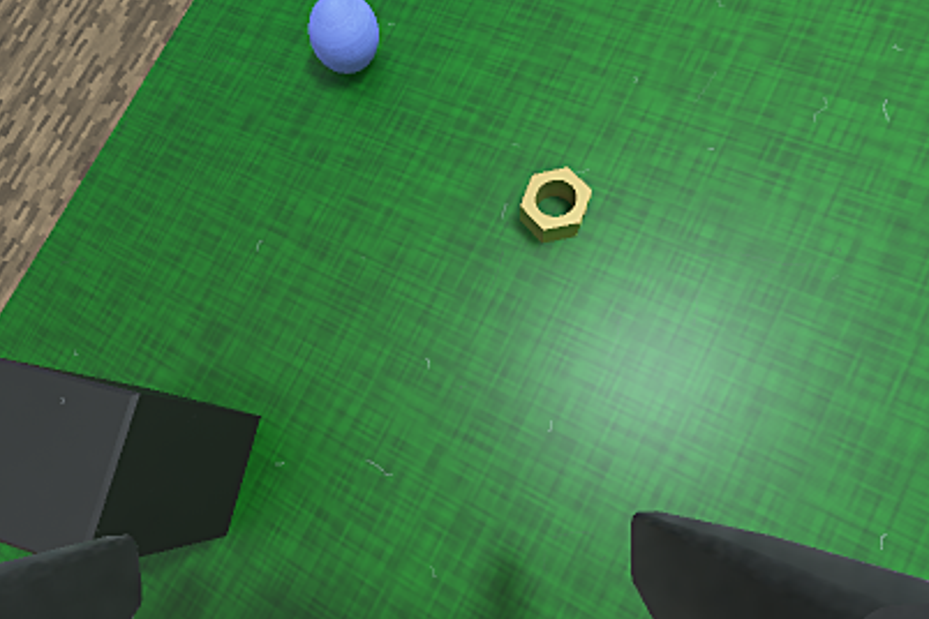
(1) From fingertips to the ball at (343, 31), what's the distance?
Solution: about 9.1 inches
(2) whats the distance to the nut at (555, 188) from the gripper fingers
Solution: about 6.9 inches
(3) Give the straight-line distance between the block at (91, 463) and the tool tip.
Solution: about 4.1 inches
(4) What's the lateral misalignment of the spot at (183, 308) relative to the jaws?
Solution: left 4.3 inches
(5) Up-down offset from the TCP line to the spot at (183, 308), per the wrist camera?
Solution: up 2.0 inches
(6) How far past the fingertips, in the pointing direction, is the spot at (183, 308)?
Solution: about 6.0 inches
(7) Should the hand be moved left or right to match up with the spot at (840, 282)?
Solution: right
